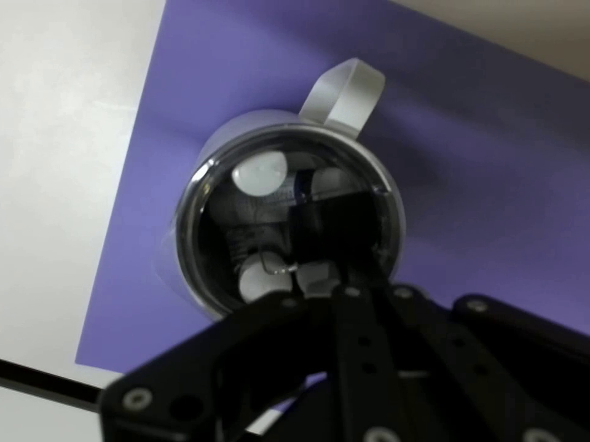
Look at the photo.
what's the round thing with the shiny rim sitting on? it's sitting on a flat purple mat.
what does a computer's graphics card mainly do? renders images for the display
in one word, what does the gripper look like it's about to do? grasping
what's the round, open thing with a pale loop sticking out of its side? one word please mug
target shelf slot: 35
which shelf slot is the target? the target is shelf slot 35.
Which is closer to where the photo was taken from, the spot at (27,235) or the spot at (351,370)? spot at (351,370)
How far does the purple mat at (219,54) lie from the point of view of this shot (cm)? Just the number. 23.8
